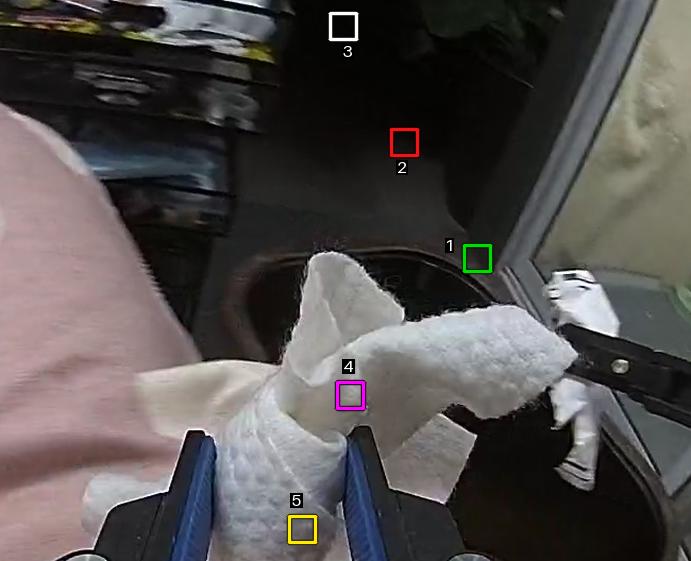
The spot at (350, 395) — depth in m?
0.12 m

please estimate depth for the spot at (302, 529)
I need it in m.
0.11 m

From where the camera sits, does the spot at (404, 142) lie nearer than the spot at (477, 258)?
no

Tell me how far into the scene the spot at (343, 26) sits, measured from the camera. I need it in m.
3.13 m

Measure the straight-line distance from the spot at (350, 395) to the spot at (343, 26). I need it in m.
3.28 m

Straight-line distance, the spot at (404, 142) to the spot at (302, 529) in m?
2.43 m

